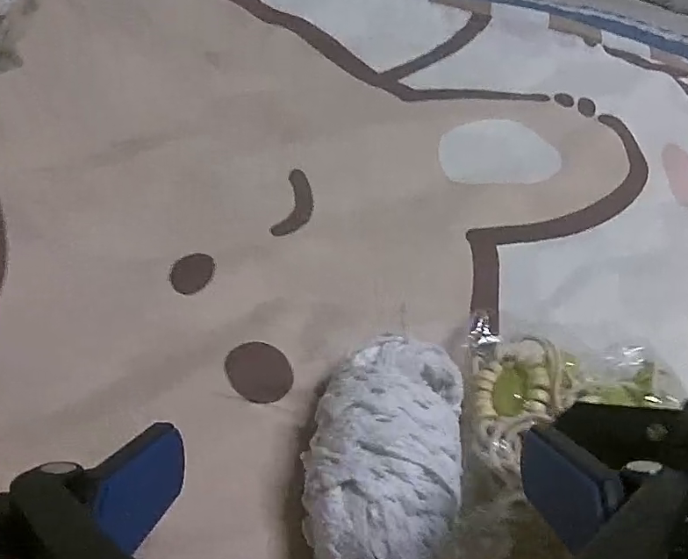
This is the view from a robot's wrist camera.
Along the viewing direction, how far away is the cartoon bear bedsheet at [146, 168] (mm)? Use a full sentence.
In camera coordinates, the cartoon bear bedsheet at [146, 168] has a depth of 271 millimeters.
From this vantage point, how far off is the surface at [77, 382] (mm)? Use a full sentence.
The surface at [77, 382] appears at a camera distance of 207 millimeters.
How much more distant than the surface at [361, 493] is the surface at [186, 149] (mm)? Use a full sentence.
The distance from the camera to the surface at [186, 149] exceeds that to the surface at [361, 493] by 110 millimeters.
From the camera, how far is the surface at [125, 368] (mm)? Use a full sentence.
From the viewpoint of this photo, the surface at [125, 368] is 216 millimeters away.
